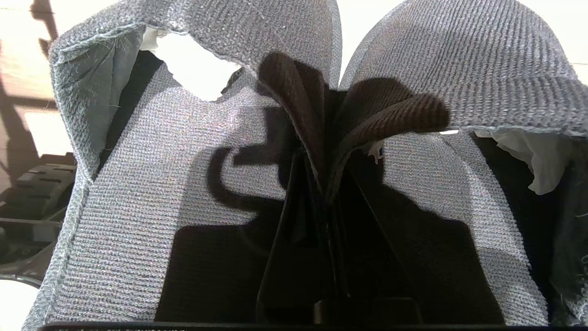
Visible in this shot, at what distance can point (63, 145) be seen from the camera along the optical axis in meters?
0.451

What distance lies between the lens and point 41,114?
429 mm

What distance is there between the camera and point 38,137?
1.457 ft

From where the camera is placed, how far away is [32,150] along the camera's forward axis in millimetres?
453

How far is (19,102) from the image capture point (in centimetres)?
42.3
